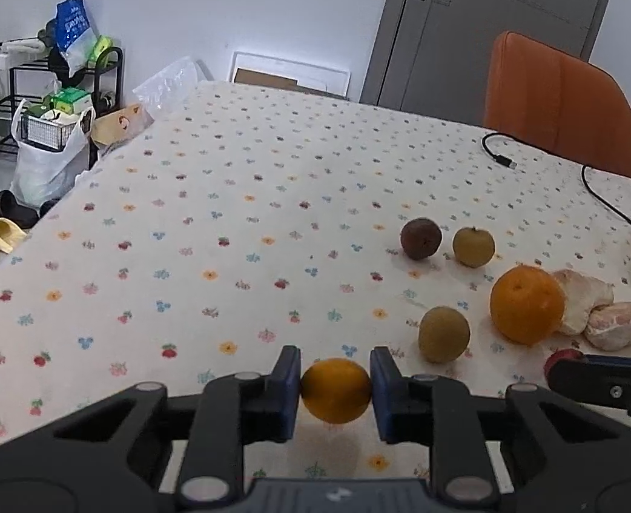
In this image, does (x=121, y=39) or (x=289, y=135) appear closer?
(x=289, y=135)

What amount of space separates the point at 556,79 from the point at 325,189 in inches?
24.66

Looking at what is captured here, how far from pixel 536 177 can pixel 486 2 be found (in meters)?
1.38

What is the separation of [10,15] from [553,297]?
226.8 centimetres

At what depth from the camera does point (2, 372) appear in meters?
0.15

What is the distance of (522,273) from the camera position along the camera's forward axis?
8.90 inches

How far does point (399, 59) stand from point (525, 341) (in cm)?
162.2

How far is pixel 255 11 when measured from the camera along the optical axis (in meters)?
1.54

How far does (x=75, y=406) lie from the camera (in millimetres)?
149

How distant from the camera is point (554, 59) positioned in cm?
69.1

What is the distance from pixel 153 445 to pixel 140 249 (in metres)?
0.17

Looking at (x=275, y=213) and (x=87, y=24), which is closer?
(x=275, y=213)

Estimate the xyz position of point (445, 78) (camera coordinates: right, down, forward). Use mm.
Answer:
(511, -709, 1645)

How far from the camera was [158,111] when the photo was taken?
60.09 inches

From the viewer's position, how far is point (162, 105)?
1519 mm

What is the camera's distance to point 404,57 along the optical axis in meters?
1.61

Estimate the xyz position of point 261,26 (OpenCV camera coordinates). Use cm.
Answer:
(-21.8, -88.2, 157.5)

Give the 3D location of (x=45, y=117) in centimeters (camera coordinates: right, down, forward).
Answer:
(-97.4, -49.1, 135.2)

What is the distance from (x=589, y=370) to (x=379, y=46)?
1.67 meters

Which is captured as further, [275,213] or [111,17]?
[111,17]

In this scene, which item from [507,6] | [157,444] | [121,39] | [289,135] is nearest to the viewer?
[157,444]

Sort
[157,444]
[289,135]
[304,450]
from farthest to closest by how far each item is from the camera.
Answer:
[289,135], [304,450], [157,444]

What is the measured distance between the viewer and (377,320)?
0.746 feet
